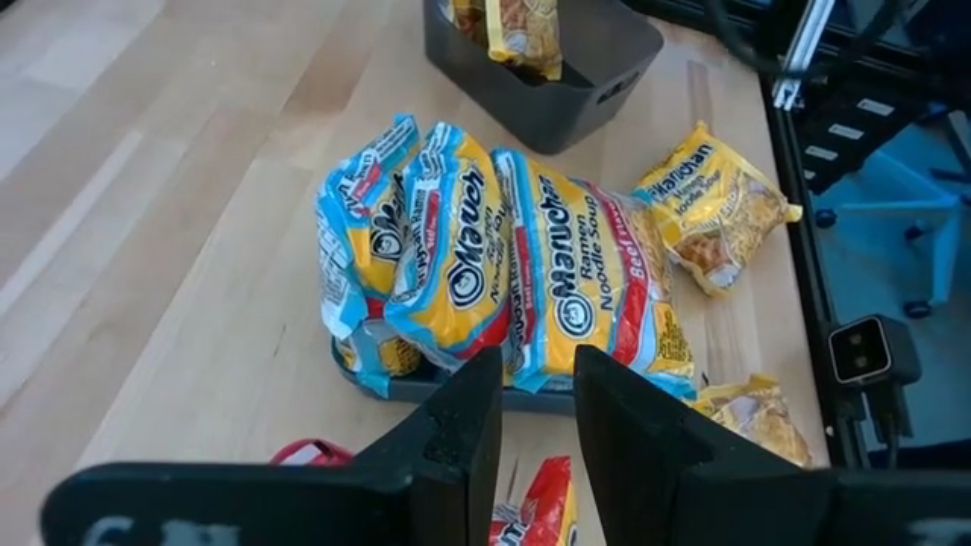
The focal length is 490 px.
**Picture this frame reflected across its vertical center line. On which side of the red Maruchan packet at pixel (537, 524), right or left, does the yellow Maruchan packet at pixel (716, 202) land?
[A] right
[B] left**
[B] left

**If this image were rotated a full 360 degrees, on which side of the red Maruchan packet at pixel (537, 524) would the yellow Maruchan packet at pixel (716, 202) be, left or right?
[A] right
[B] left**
[A] right

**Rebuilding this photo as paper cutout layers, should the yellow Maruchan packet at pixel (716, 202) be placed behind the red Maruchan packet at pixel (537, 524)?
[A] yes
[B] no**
[A] yes

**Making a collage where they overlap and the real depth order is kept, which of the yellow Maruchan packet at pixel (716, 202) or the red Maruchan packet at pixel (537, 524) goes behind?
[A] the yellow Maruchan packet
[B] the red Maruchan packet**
[A] the yellow Maruchan packet

